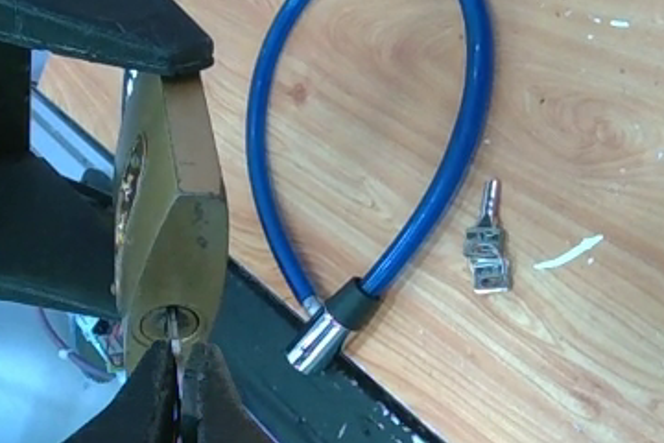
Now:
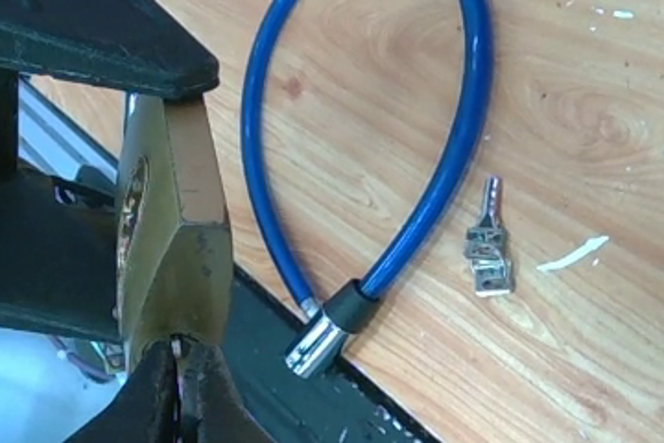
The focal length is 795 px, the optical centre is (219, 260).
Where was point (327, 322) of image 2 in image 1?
[328, 319]
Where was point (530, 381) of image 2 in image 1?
[526, 376]
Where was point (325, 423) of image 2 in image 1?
[324, 419]
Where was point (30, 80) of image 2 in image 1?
[38, 75]
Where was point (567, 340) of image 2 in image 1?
[562, 336]
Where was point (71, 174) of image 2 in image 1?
[77, 176]
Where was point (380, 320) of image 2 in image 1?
[380, 318]
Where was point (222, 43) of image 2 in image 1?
[228, 49]
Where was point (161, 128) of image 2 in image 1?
moved
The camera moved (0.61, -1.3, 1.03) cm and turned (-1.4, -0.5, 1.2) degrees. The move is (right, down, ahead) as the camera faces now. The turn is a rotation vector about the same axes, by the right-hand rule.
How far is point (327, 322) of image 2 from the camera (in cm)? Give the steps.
Match in image 1: (328, 319)
Lens distortion: small
Corrected for the turn = (328, 319) rotated by (1.4, 0.5, -1.2) degrees = (336, 297)
Disparity in y = 297 - 322 = -25 px
Pixels from centre = 297 - 260 = 37 px
Depth = (focal length * move down - pixels from centre * move ahead) / disparity = (795 * (-1.3) - 37 * 1.03) / (-25) = (-1033.5 - 38.11) / (-25) = -1071.61 / (-25) = 42.9 cm
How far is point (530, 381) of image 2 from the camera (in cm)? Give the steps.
Match in image 1: (526, 376)
Lens distortion: small
Corrected for the turn = (526, 376) rotated by (1.4, 0.5, -1.2) degrees = (535, 350)
Disparity in y = 350 - 381 = -31 px
Pixels from centre = 350 - 260 = 90 px
Depth = (focal length * move down - pixels from centre * move ahead) / disparity = (795 * (-1.3) - 90 * 1.03) / (-31) = (-1033.5 - 92.7) / (-31) = -1126.2 / (-31) = 36.3 cm
